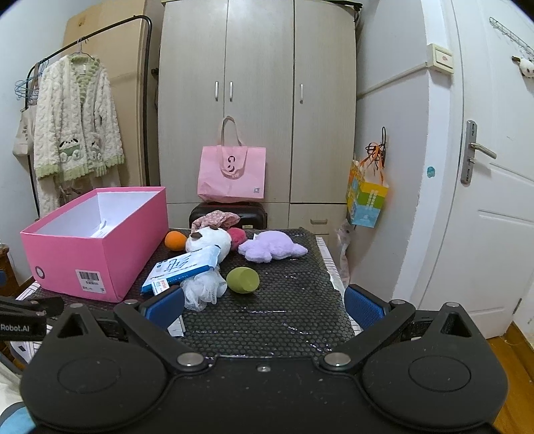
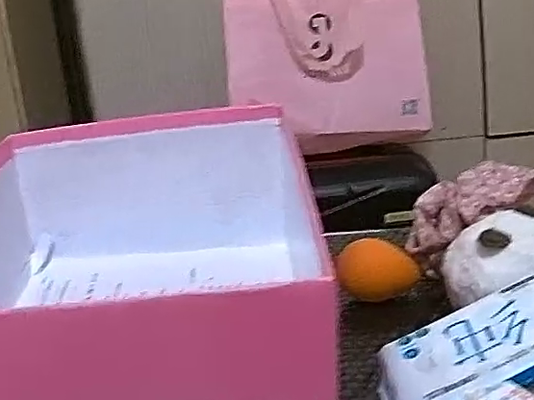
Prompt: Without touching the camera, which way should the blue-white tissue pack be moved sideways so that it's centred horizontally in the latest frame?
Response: Left

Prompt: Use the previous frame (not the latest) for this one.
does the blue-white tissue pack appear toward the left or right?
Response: Left

